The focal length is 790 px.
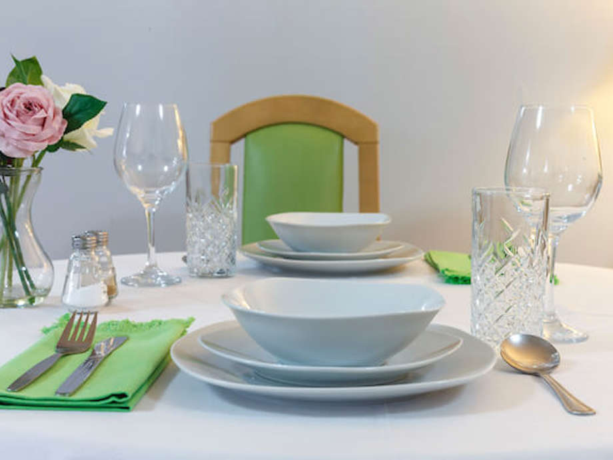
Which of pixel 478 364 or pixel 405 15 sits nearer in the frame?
pixel 478 364

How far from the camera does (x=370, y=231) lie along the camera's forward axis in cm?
126

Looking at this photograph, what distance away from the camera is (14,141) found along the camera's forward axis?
3.13ft

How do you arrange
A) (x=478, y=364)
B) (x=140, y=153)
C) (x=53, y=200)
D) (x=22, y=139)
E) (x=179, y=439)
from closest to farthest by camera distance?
(x=179, y=439) < (x=478, y=364) < (x=22, y=139) < (x=140, y=153) < (x=53, y=200)

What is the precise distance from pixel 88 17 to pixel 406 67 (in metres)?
1.00

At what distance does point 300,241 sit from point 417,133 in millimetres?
1388

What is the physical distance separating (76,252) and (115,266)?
0.37 metres

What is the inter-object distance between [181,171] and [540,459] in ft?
2.50

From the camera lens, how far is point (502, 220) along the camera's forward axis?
767 millimetres

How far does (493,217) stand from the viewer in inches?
30.3

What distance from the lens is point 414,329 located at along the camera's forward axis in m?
0.62

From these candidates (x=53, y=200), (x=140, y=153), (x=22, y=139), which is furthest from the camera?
(x=53, y=200)

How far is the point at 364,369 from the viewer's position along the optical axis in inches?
23.0

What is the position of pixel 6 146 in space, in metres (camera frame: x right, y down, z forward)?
(-0.36, -0.10, 0.96)

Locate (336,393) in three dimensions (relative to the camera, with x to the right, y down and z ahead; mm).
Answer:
(22, 118, 574)

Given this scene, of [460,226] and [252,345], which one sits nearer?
[252,345]

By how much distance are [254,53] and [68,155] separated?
0.67 meters

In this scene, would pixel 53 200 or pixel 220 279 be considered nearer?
pixel 220 279

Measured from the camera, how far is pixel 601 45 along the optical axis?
8.57 ft

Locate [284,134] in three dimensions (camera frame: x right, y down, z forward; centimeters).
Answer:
(-6, -24, 203)

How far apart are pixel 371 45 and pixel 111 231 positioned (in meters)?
1.01

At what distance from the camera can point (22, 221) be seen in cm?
102

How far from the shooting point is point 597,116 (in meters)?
2.60
